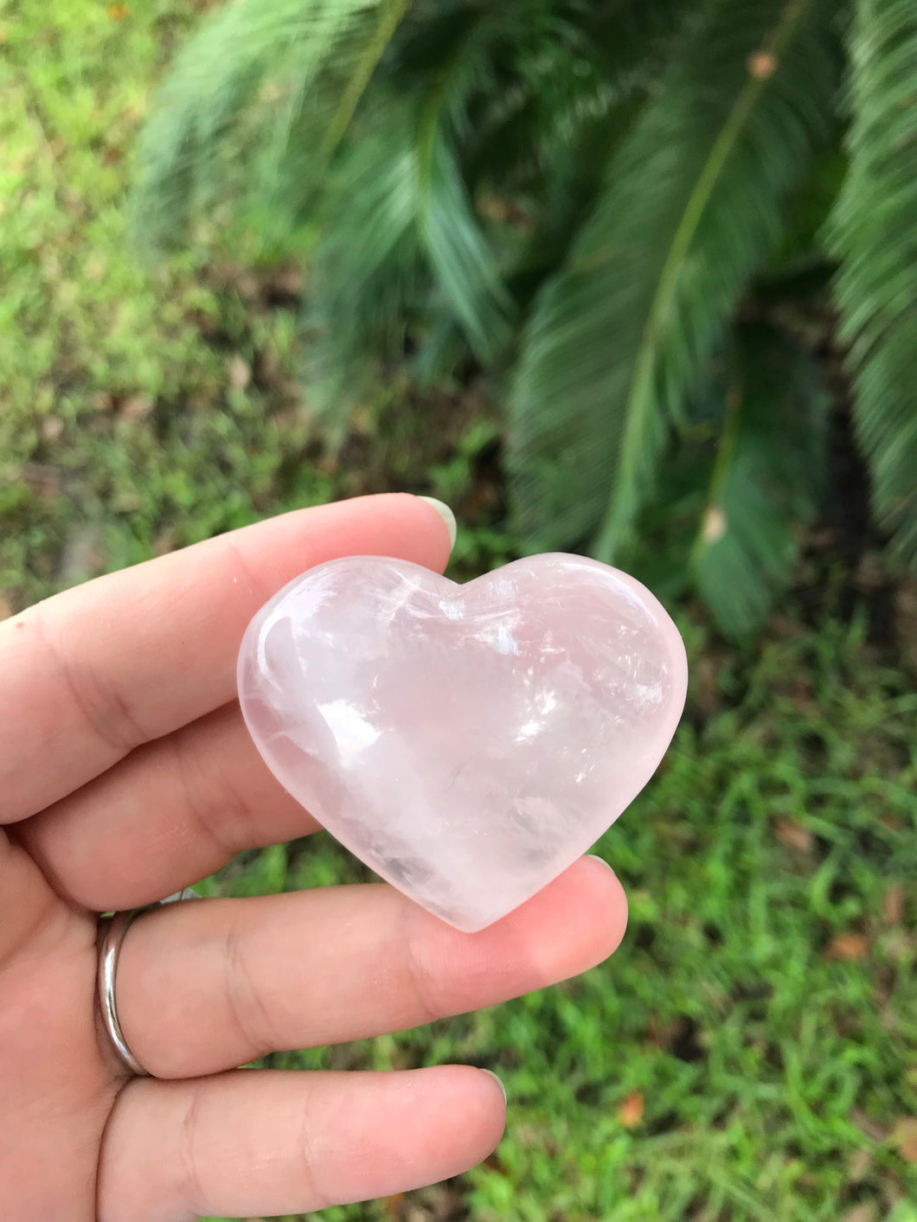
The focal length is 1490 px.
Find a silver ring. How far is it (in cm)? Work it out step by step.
Location: (112, 968)
Endpoints: (124, 1064), (133, 909)
Size in pixels = sqrt((133 - 124)^2 + (1064 - 909)^2) = 155 px
Real size: about 2.0 cm
Distance from the camera = focal length * real size / size in pixels = 1490 * 2.0 / 155 = 19.2 cm
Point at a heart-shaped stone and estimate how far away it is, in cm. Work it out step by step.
Location: (462, 715)
Endpoints: (242, 712), (675, 722)
Size in pixels = sqrt((675 - 242)^2 + (722 - 712)^2) = 433 px
Real size: about 5.0 cm
Distance from the camera = focal length * real size / size in pixels = 1490 * 5.0 / 433 = 17.2 cm
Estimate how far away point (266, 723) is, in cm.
17.4
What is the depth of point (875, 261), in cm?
19.3
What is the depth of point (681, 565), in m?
0.258
